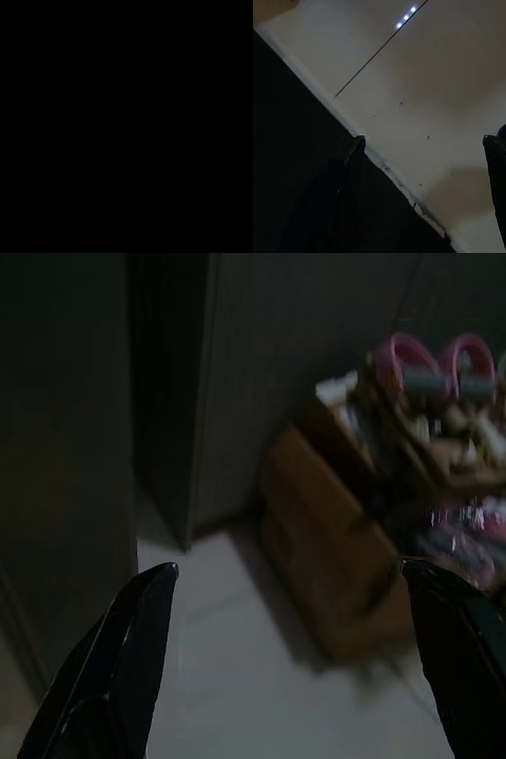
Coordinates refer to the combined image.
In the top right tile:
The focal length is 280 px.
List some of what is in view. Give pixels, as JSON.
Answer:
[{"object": "floor tiles", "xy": [464, 57]}]

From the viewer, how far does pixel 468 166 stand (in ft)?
2.131

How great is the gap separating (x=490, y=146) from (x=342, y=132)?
2.061ft

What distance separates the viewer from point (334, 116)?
28.62 inches

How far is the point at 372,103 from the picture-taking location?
2.325 ft

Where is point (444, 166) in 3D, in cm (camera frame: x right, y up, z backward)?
(15.5, -9.5, -66.5)

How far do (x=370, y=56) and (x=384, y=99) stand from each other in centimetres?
11.1

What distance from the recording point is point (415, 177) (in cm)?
68.5

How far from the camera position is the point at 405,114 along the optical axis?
68.6 centimetres

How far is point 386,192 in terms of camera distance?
69.6cm

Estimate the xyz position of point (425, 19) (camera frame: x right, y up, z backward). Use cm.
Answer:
(11.0, 25.7, -65.9)

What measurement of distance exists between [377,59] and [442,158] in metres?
0.289

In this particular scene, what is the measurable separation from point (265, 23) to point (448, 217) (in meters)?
0.691

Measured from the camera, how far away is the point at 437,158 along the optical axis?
2.194 ft

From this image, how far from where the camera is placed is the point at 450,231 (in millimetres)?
665
